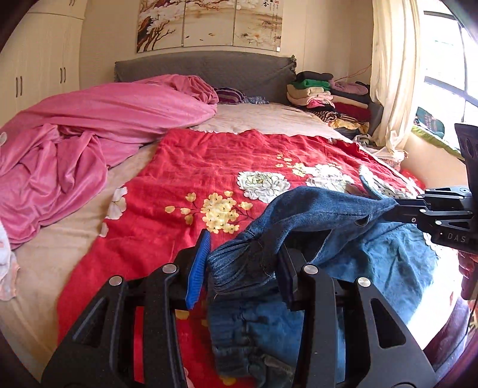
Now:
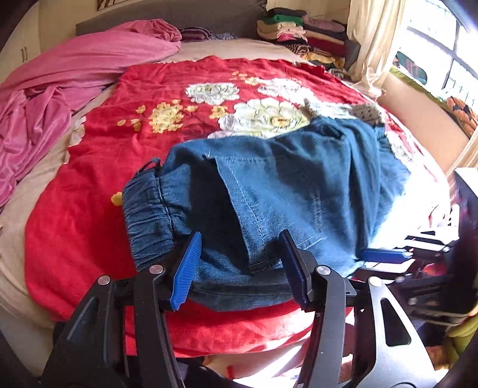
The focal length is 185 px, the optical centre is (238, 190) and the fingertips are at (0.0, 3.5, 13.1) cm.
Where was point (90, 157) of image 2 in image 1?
[136, 246]
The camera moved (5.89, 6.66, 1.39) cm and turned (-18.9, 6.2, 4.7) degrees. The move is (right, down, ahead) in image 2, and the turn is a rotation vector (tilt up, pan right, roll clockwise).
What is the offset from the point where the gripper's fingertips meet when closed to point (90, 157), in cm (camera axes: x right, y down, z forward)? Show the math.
In image 1: (136, 246)
Lens distortion: too large to triangulate
Depth by eye: about 20.7 cm
Right of the camera: about -22.1 cm
Down from the camera: about -4.9 cm
Offset = (right, down, depth) - fingertips = (-22.1, -4.9, 20.7) - (0.0, 3.5, 13.1) = (-22.1, -8.4, 7.6) cm
Would closing now pinch that exact spot? no
